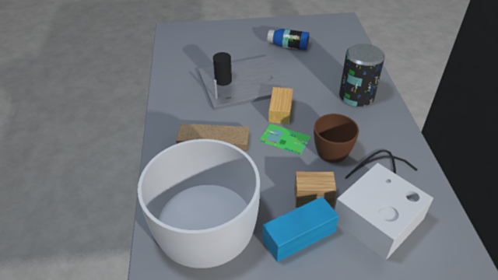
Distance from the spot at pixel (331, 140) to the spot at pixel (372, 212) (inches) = 8.3
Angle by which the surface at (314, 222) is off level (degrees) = 1
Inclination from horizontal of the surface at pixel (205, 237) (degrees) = 90
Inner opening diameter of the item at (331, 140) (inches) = 2.9
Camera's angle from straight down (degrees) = 45
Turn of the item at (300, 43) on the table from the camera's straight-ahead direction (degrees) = 73
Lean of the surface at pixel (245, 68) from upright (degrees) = 90
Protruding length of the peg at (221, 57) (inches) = 2.4
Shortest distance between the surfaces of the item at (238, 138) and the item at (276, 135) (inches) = 0.8
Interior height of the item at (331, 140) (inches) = 2.3
